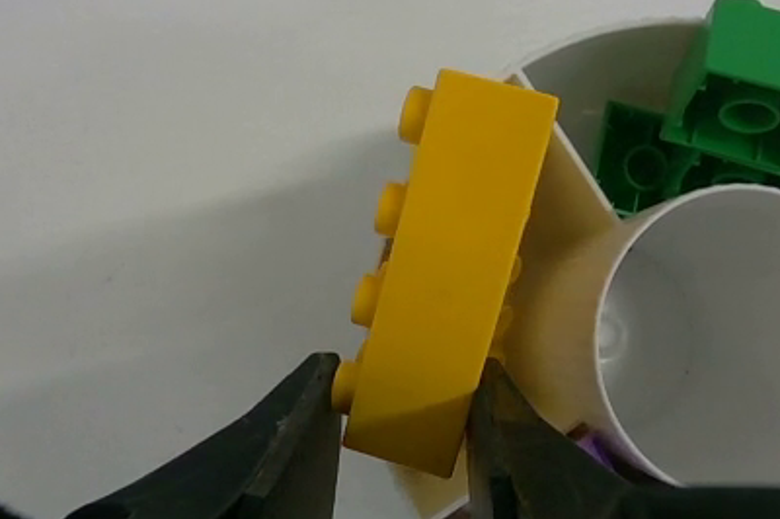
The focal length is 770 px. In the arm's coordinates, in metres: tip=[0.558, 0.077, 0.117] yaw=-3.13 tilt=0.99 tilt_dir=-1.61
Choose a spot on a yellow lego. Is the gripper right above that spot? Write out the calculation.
Yellow lego: pixel (431, 307)
Where the gripper would land: (400, 371)
Error right in the picture ~ 0.004 m
Error up in the picture ~ 0.010 m
Picture right, in the arm's axes = (cos(yaw), sin(yaw)) = (cos(-3.13), sin(-3.13)) = (-1.000, -0.012)
Picture up, in the arm's axes = (-sin(yaw), cos(yaw)) = (0.012, -1.000)
Move = error right * picture right + error up * picture up = 0.004 * (-1.000, -0.012) + 0.010 * (0.012, -1.000) = (-0.004, -0.010) m
Target = tip + move = (0.558, 0.077) + (-0.004, -0.010) = (0.554, 0.067) m
Length of the move = sqrt((-0.004)**2 + (-0.010)**2) = 0.011 m
Lined up (within 0.02 m)? 0.011 < 0.02, so yes
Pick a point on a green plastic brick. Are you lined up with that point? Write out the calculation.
Green plastic brick: pixel (765, 80)
Where the gripper would land: (400, 371)
Error right in the picture ~ 0.074 m
Error up in the picture ~ 0.057 m
Picture right, in the arm's axes = (cos(yaw), sin(yaw)) = (cos(-3.13), sin(-3.13)) = (-1.000, -0.012)
Picture up, in the arm's axes = (-sin(yaw), cos(yaw)) = (0.012, -1.000)
Move = error right * picture right + error up * picture up = 0.074 * (-1.000, -0.012) + 0.057 * (0.012, -1.000) = (-0.073, -0.058) m
Target = tip + move = (0.558, 0.077) + (-0.073, -0.058) = (0.485, 0.019) m
Length of the move = sqrt((-0.073)**2 + (-0.058)**2) = 0.093 m
Lined up (within 0.02 m)? 0.093 >= 0.02, so no
